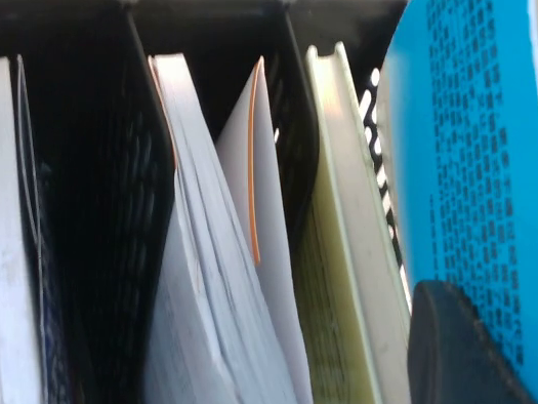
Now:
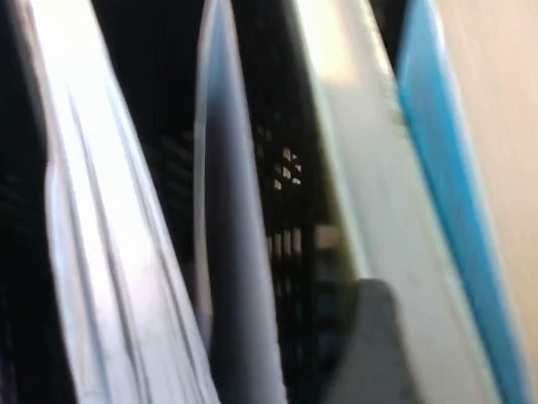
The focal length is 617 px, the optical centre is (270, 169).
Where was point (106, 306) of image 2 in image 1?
[207, 250]
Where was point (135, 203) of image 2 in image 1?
[220, 196]
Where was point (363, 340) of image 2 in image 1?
on the gripper
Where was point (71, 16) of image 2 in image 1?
[179, 78]
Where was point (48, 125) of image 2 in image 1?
[172, 145]
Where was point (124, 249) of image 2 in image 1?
[215, 221]
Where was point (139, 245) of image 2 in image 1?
[223, 220]
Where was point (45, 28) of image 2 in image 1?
[166, 84]
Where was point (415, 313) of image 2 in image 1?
[359, 274]
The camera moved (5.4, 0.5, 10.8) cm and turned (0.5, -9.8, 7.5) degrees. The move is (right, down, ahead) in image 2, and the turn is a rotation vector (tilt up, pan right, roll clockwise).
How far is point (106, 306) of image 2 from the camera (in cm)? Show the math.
Match in image 1: (207, 250)
Lens distortion: small
Corrected for the turn = (207, 250) rotated by (-0.5, 9.8, -7.5) degrees = (324, 256)
Disparity in x = 324 - 106 = 218 px
Pixels from centre = 324 - 270 = 54 px
Depth = (focal length * move right - pixels from centre * move ahead) / disparity = (617 * 5.4 - 54 * 10.8) / 218 = (3331.8 - 583.2) / 218 = 2748.6 / 218 = 12.6 cm
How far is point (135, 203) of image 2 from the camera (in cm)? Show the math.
Match in image 1: (220, 196)
Lens distortion: small
Corrected for the turn = (220, 196) rotated by (-0.5, 9.8, -7.5) degrees = (330, 201)
Disparity in x = 330 - 135 = 195 px
Pixels from centre = 330 - 270 = 60 px
Depth = (focal length * move right - pixels from centre * move ahead) / disparity = (617 * 5.4 - 60 * 10.8) / 195 = (3331.8 - 648) / 195 = 2683.8 / 195 = 13.8 cm
